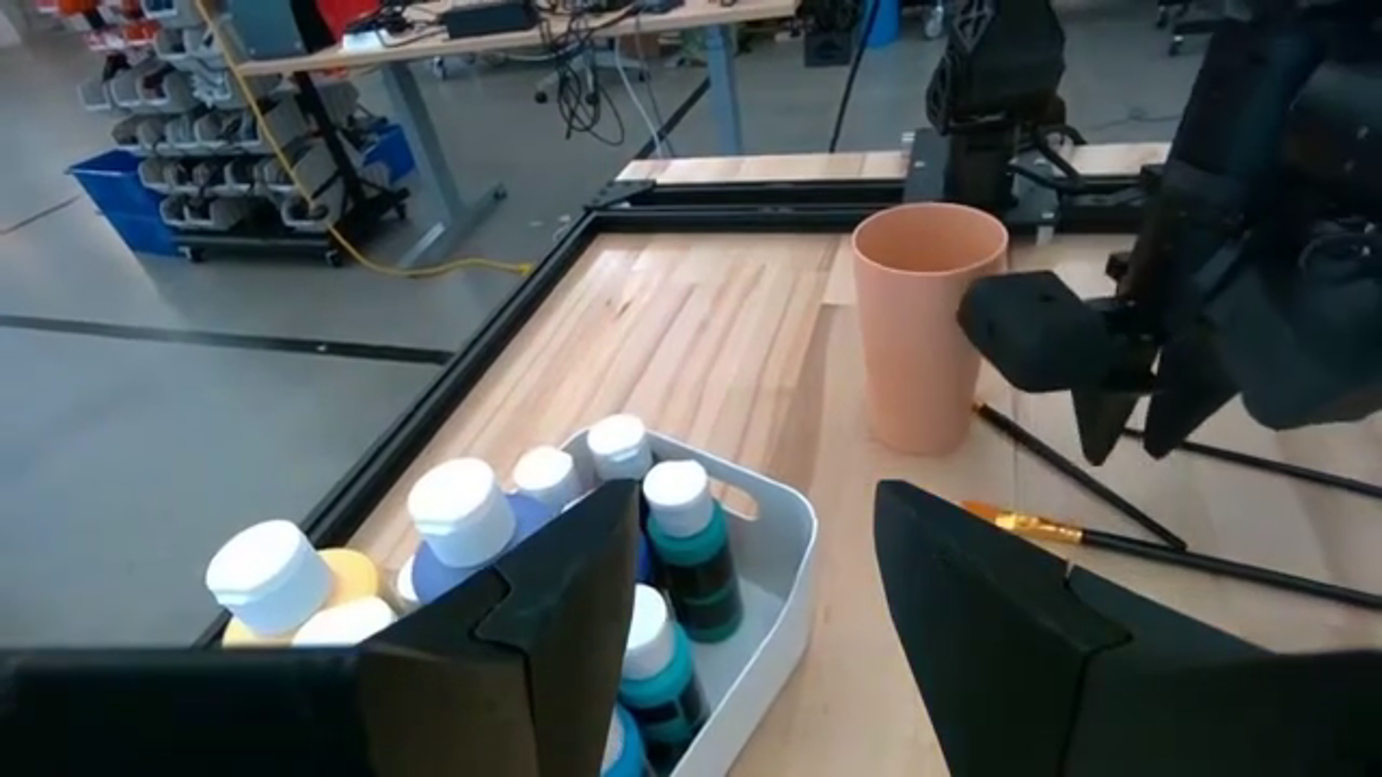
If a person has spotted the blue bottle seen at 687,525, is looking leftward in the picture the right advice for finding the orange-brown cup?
no
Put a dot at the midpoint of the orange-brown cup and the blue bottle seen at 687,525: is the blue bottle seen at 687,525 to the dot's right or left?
left
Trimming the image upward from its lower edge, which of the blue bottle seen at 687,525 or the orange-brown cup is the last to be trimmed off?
the orange-brown cup
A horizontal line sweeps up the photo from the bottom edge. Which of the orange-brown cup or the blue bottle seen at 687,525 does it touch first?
the blue bottle
